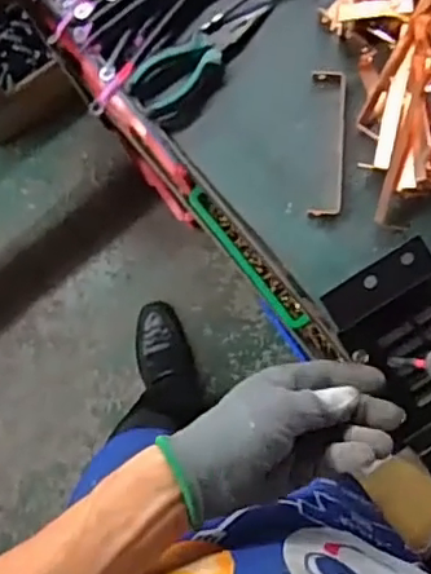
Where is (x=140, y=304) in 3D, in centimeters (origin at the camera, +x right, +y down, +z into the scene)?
(-14.1, 3.5, 143.5)

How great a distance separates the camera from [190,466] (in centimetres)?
44.5

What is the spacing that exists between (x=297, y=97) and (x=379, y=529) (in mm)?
400

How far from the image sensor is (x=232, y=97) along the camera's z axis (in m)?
0.71

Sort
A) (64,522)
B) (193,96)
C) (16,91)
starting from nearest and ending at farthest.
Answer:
(64,522) → (193,96) → (16,91)

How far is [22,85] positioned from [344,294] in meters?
1.02

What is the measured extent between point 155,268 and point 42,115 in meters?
0.34

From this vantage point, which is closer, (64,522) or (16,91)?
(64,522)

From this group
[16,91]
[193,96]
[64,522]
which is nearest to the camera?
[64,522]

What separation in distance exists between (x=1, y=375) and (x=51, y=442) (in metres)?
0.17

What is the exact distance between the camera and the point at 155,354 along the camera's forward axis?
140.3 cm

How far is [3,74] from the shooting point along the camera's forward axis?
1376mm

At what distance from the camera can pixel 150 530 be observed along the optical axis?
43.1 cm

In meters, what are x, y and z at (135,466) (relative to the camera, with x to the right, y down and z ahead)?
(-0.048, 0.108, 0.446)

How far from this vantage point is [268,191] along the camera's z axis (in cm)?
70.5

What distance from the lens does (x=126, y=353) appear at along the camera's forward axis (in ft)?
4.67

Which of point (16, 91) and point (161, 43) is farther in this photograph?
point (16, 91)

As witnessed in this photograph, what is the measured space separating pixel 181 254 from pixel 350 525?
936 mm

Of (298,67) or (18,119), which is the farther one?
(18,119)

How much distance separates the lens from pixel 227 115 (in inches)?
28.09

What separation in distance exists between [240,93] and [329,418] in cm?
36.7

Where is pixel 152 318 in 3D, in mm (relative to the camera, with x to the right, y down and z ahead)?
(-118, 61, 1421)

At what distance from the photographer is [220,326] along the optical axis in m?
1.41
